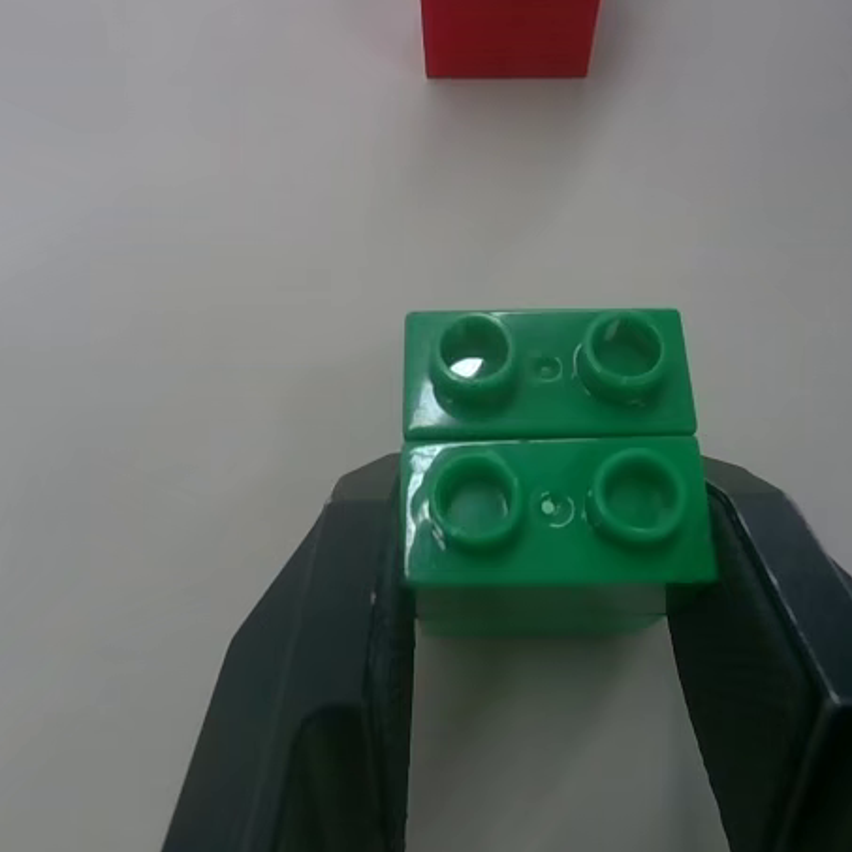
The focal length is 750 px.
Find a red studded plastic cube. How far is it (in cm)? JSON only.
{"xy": [512, 19], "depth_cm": 13.5}
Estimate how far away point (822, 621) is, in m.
0.063
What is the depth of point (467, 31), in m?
0.137
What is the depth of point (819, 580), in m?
0.067
